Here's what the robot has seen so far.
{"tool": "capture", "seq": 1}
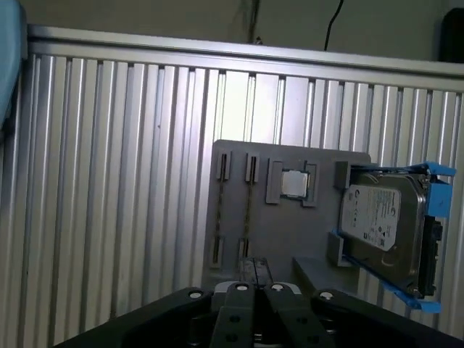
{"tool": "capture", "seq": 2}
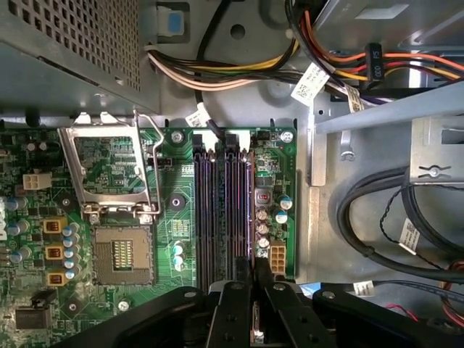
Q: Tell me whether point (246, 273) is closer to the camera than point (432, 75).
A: yes
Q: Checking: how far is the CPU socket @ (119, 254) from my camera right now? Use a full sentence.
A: The CPU socket @ (119, 254) is at a depth of 195 mm.
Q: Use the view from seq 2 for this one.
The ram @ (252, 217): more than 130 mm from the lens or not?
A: yes
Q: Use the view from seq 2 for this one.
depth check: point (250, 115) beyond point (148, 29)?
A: yes
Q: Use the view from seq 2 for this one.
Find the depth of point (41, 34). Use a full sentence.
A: Relative to the camera, point (41, 34) sits at a depth of 73 mm.
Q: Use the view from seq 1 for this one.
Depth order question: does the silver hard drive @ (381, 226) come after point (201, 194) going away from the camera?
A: no
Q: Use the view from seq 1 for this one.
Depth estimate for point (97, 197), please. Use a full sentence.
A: Point (97, 197) is at a depth of 373 mm.
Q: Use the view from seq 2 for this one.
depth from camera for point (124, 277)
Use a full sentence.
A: The distance between the lens and point (124, 277) is 196 mm.
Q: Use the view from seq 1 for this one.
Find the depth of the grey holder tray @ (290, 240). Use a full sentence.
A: The depth of the grey holder tray @ (290, 240) is 372 mm.
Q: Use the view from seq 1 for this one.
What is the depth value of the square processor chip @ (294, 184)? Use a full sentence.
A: The photo places the square processor chip @ (294, 184) at a depth of 361 mm.
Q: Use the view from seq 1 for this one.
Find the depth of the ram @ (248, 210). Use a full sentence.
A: The ram @ (248, 210) sits 367 mm from the camera.
